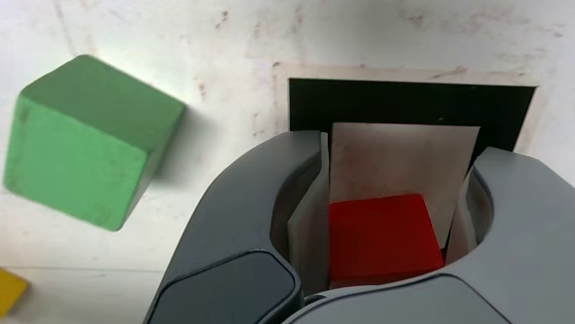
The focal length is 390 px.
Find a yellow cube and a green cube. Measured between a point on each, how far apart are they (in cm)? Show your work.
Yellow cube: at (14, 285), depth ≈ 21.1 cm
Green cube: at (91, 131), depth ≈ 11.9 cm
Offset across the image ≈ 12.0 cm
Depth offset = 21.1 − 11.9 = 9.2 cm
Total distance = √(offset across the image² + depth offset²) = √(12.0² + 9.2²) = 15.1 cm
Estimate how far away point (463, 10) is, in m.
0.136
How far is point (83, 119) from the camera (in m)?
0.119
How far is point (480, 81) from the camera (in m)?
0.151
